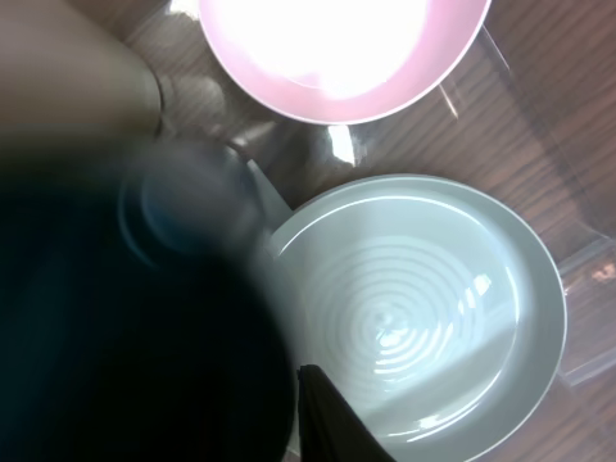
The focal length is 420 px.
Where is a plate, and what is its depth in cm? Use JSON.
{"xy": [290, 64], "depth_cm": 20.7}
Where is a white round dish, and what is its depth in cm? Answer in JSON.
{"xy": [426, 320], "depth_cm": 25.3}
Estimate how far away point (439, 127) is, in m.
0.243
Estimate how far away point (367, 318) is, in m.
0.256
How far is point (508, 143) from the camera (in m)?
0.243
